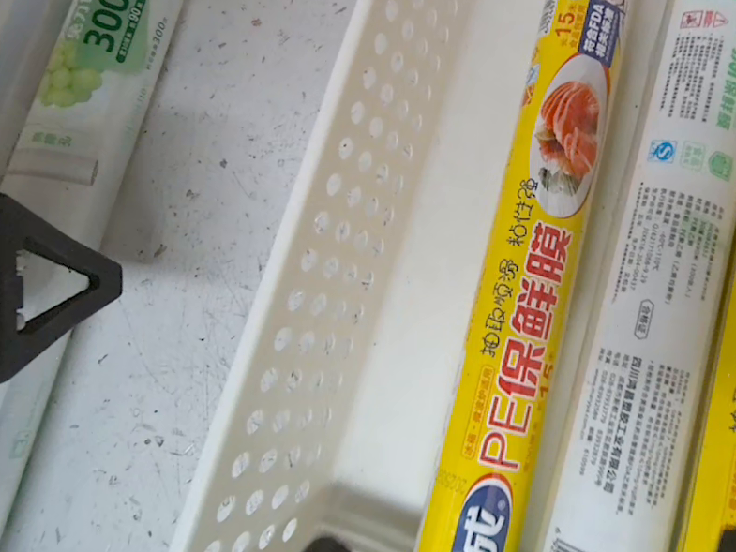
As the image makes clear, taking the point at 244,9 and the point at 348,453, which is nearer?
the point at 348,453

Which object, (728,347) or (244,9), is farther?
(244,9)

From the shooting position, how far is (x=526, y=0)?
0.311 meters

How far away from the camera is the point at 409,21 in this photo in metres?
0.278

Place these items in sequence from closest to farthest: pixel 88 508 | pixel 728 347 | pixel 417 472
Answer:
pixel 728 347 → pixel 417 472 → pixel 88 508

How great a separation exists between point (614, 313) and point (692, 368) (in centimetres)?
3.4

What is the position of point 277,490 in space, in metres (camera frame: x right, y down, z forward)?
(-0.033, 0.080, 0.281)

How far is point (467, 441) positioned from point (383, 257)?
95mm

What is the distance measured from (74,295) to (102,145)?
0.328ft

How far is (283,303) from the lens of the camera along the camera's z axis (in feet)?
0.835

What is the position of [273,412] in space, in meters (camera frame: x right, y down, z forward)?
(-0.033, 0.048, 0.266)

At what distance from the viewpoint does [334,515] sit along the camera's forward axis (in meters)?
0.311

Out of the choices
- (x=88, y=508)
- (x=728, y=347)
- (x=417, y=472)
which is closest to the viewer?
(x=728, y=347)

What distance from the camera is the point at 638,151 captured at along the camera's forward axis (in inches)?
9.23

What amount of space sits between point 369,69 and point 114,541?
9.83 inches

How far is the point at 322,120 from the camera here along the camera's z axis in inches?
9.89

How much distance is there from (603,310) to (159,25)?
305 mm

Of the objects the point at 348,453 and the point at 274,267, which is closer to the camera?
the point at 274,267

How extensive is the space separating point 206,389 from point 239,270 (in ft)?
0.189

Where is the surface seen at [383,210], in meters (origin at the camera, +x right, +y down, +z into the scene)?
(0.009, -0.029, 0.297)

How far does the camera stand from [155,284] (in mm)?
378

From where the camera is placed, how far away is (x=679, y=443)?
0.217 metres

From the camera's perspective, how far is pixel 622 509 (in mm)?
213
